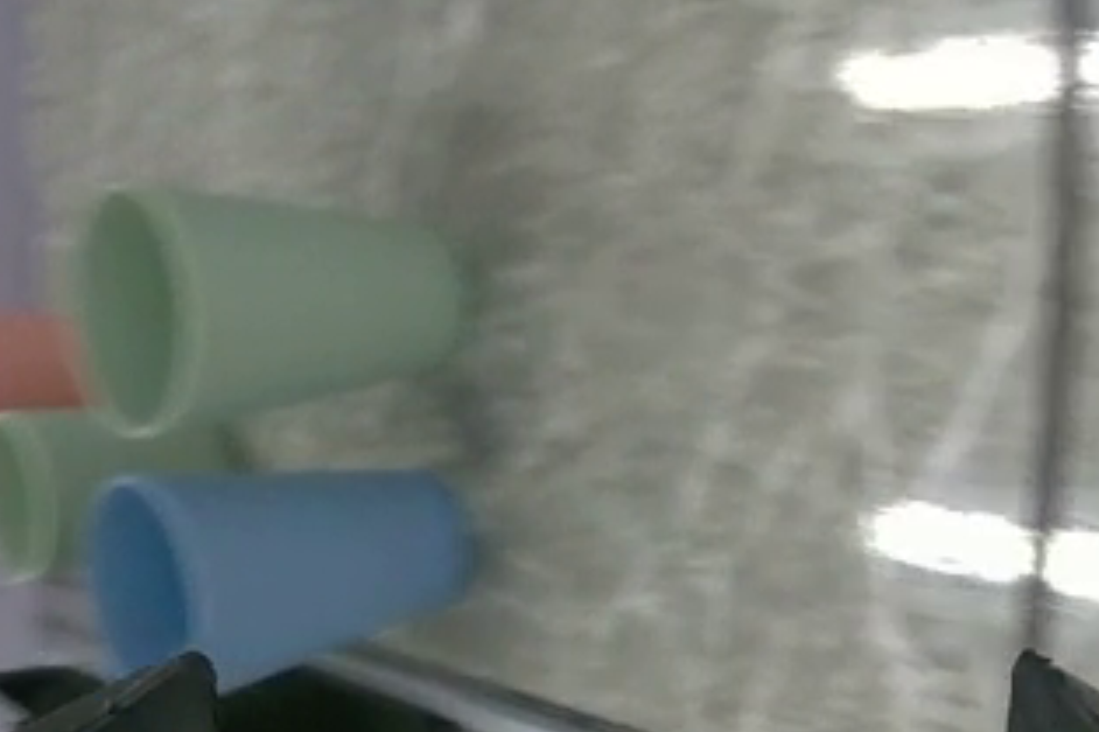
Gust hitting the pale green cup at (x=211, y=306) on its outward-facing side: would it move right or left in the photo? right
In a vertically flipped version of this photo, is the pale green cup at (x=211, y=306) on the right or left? left
